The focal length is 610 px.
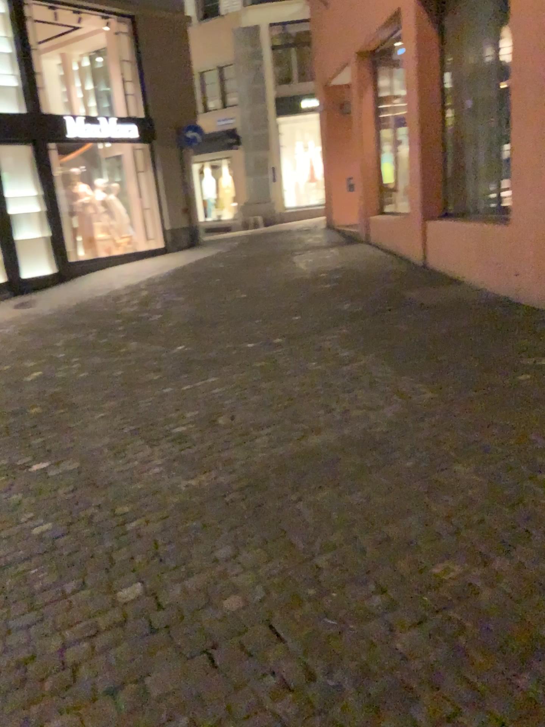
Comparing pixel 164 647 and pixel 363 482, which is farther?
pixel 363 482

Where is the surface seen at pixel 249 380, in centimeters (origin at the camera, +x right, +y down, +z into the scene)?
(-16, 19, 450)

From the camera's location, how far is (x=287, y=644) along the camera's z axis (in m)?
1.87

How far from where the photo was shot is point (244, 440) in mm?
3473

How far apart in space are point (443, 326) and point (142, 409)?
2503 millimetres

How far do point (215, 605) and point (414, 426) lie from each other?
1.57 metres

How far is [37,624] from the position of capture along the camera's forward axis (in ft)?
7.13

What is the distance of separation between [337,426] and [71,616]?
1746mm

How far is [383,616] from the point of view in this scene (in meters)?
1.91

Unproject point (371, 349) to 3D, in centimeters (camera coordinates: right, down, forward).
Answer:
(78, -5, 472)

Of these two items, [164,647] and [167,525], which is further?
[167,525]

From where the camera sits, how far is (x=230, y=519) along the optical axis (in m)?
2.65

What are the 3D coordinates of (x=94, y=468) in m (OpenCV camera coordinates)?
(-1.02, 0.65, 3.49)

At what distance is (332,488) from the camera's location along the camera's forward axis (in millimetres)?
2758

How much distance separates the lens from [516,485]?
2.51m

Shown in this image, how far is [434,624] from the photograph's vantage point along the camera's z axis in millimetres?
1837

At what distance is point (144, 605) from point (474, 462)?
1.55 m

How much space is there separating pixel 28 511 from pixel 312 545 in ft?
5.21

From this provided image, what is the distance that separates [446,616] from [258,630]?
589mm

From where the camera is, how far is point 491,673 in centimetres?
163
